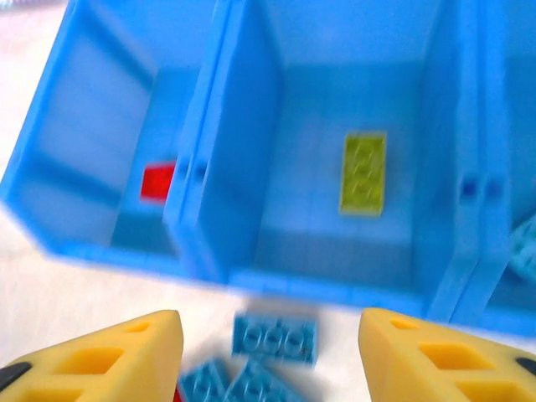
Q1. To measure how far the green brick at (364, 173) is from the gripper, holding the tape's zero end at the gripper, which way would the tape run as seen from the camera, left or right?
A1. Right

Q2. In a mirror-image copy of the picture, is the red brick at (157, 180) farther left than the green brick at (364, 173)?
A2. No

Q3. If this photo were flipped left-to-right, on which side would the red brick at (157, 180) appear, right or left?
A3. Right

